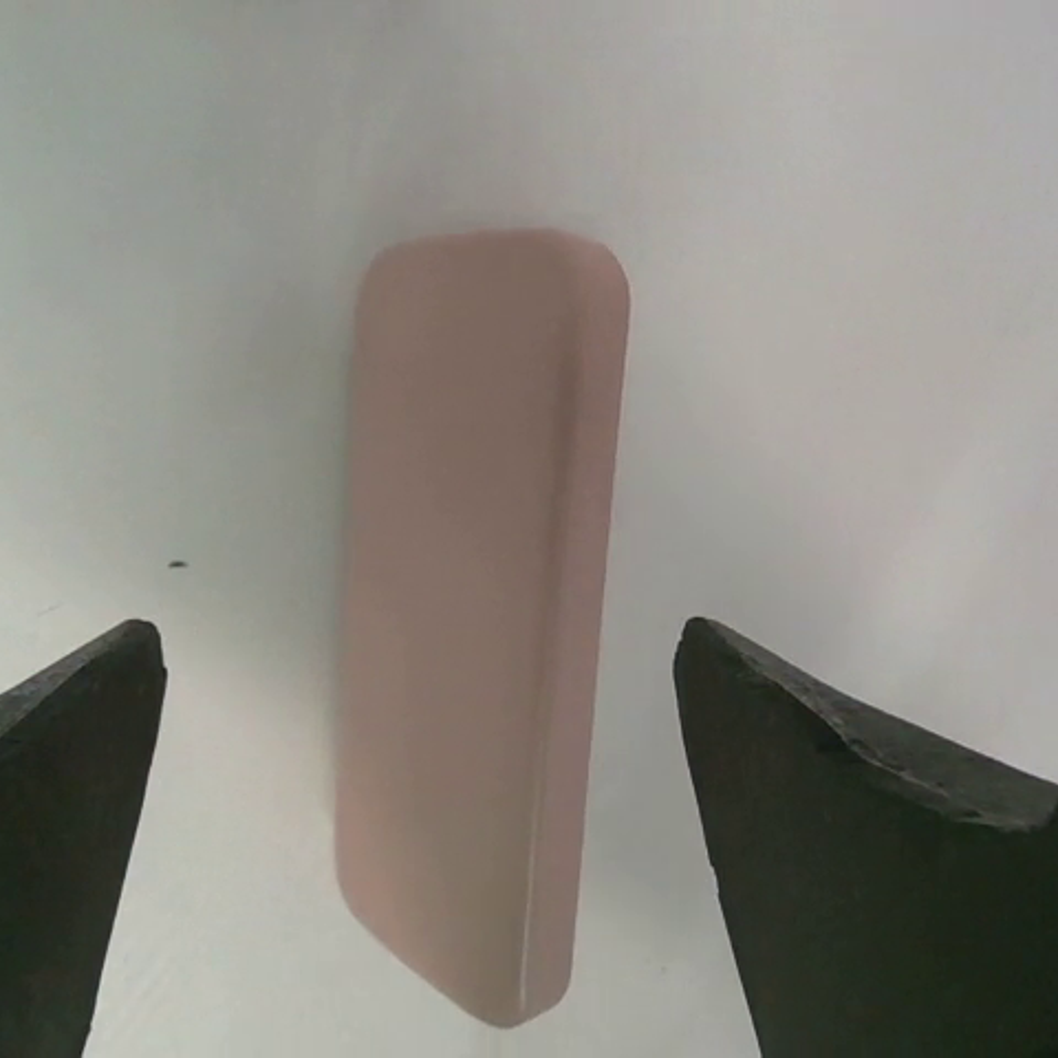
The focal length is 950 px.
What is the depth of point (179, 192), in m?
0.21
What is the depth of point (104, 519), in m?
0.21
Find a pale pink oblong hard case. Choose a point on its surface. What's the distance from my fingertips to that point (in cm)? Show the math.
Where the fingertips would meet: pixel (419, 639), depth ~ 14.9 cm
Pale pink oblong hard case: pixel (490, 307), depth ~ 18.2 cm
Ahead = object depth - fingertip depth = 18.2 - 14.9 = 3.3 cm
Right of the fingertips ~ 1.3 cm
Down from the fingertips ~ -6.0 cm
Total distance = sqrt(ahead**2 + right**2 + down**2) = sqrt(3.3**2 + 1.3**2 + (-6.0)**2) = 7.0 cm
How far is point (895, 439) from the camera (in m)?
0.34
